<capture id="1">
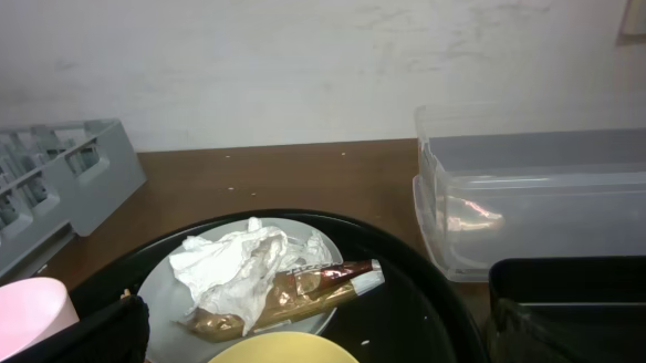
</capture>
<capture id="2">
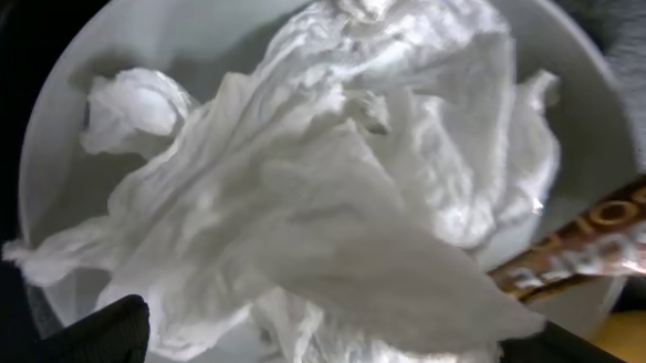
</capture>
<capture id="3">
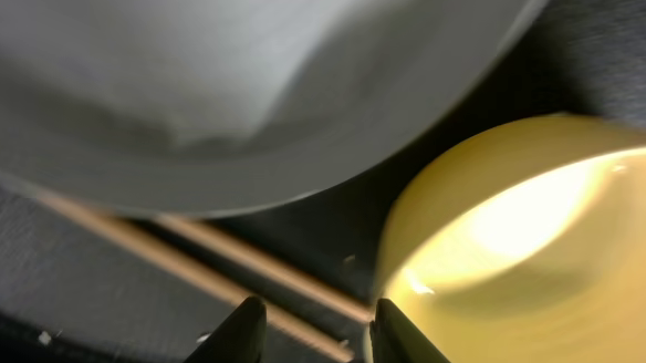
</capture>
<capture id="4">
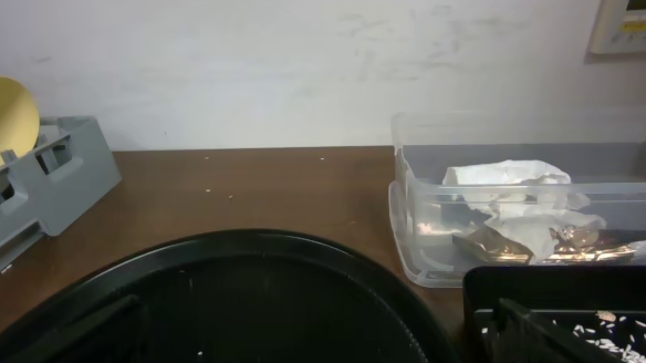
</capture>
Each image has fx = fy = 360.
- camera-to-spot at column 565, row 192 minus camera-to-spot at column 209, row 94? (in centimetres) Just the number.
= -32.3
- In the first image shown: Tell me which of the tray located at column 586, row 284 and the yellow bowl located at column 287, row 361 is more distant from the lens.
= tray
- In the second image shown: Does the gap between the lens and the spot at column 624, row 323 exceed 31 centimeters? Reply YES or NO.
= NO
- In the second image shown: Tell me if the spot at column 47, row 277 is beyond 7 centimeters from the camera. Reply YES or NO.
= YES
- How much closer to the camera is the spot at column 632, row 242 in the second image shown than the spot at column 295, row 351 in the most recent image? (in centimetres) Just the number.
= 18.4
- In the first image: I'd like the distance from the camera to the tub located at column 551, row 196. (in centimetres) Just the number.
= 27.3
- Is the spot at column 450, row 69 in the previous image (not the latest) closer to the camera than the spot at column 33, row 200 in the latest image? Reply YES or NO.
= YES
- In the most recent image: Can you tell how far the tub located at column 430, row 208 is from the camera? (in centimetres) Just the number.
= 29.0
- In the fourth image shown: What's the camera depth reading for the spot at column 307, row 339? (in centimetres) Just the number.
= 28.0
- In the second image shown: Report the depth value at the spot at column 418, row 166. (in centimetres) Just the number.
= 10.6
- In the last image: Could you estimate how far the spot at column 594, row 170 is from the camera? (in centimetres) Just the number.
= 48.6
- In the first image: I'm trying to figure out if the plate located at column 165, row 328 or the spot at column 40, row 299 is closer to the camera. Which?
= spot at column 40, row 299
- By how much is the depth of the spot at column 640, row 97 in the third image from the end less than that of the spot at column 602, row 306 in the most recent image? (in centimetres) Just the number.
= 17.7
